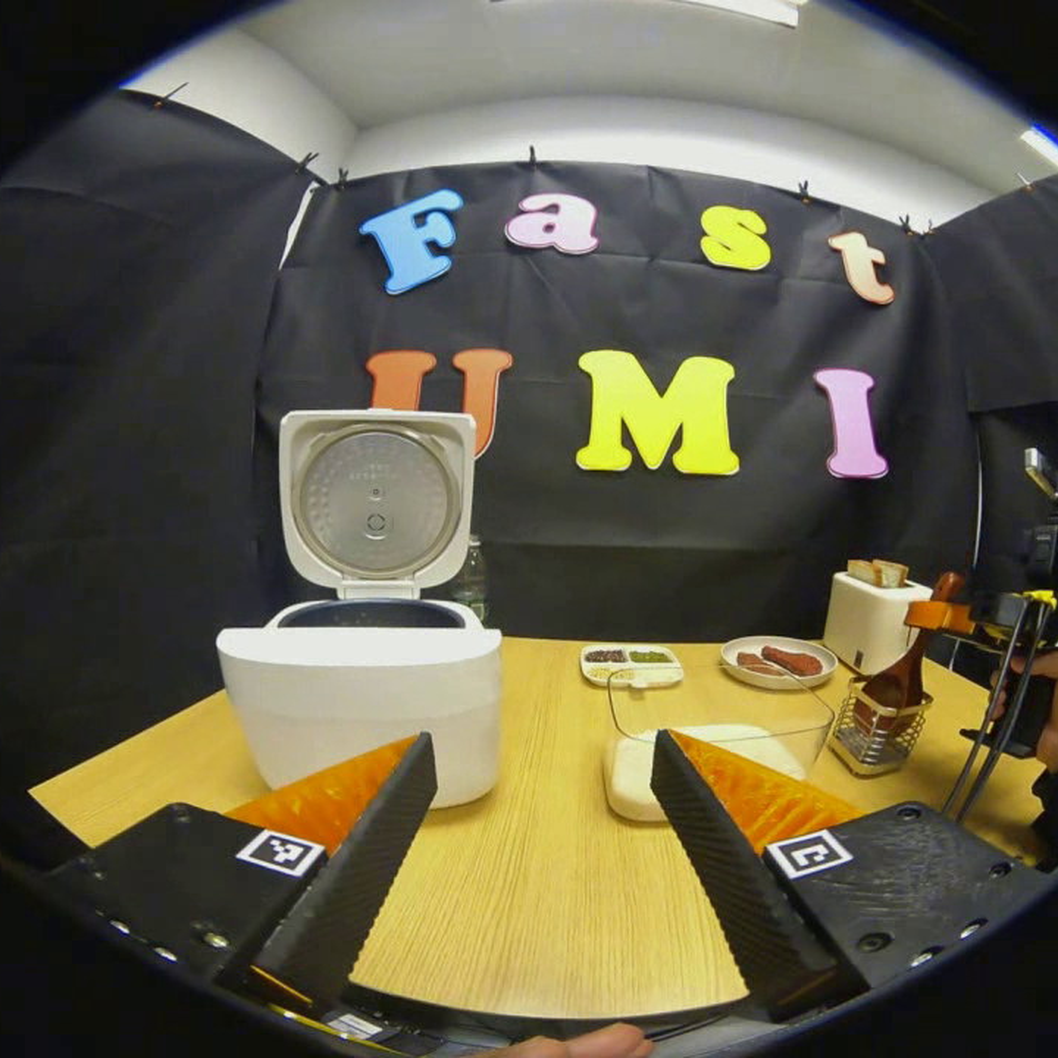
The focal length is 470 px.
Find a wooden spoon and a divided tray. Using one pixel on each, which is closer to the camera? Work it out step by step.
Wooden spoon: at (908, 669), depth ≈ 35.9 cm
Divided tray: at (629, 663), depth ≈ 70.5 cm
Depths: 35.9 < 70.5
Answer: wooden spoon
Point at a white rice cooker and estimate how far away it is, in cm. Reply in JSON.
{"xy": [360, 706], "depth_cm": 28.6}
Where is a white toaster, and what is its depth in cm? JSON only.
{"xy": [872, 616], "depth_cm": 60.7}
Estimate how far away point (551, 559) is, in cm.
94.6
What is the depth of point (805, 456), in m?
0.92
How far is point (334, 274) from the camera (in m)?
0.89
